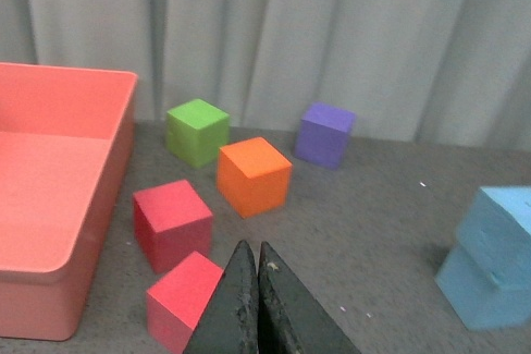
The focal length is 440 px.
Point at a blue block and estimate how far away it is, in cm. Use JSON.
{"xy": [484, 304], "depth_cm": 37.7}
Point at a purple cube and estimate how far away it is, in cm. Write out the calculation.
Pixel: (328, 124)
Endpoints: (314, 162), (332, 106)
Span in the image = √((332 - 314)² + (162 - 106)²) = 59 px
Real span ≈ 8.0 cm
Distance from the camera = focal length × real span / span in the image = 440 × 8.0 / 59 = 59.7 cm
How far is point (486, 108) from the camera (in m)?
0.626
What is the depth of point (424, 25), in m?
0.554
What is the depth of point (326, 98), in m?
0.641
